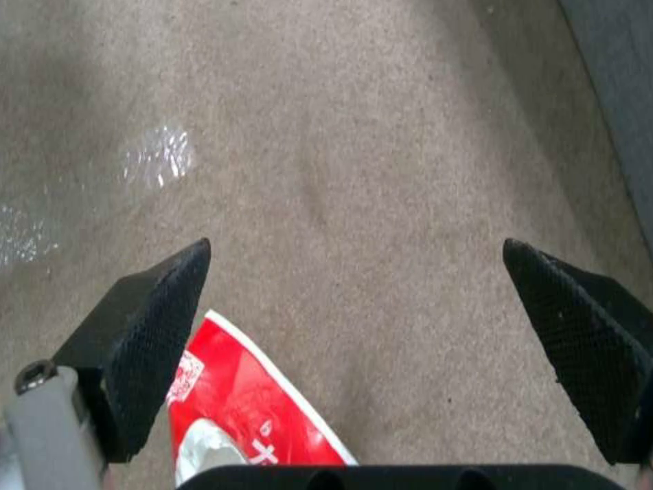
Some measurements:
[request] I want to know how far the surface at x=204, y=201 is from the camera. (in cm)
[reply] 29 cm.
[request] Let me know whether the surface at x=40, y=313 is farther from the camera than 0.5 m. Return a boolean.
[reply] False
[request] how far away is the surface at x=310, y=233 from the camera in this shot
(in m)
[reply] 0.29 m.
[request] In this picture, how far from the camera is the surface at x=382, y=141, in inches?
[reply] 12 in.
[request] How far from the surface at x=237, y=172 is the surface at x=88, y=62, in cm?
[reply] 16 cm.
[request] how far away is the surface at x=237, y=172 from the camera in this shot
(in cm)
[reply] 30 cm.
